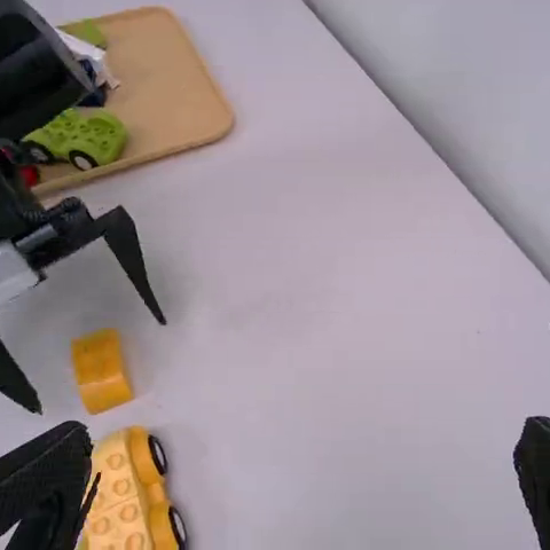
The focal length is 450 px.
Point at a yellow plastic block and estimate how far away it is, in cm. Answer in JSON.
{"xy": [100, 371], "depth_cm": 32.4}
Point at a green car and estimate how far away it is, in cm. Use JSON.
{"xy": [79, 138], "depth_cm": 44.0}
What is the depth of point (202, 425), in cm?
32.8
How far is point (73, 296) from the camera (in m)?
0.38
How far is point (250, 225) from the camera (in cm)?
42.2
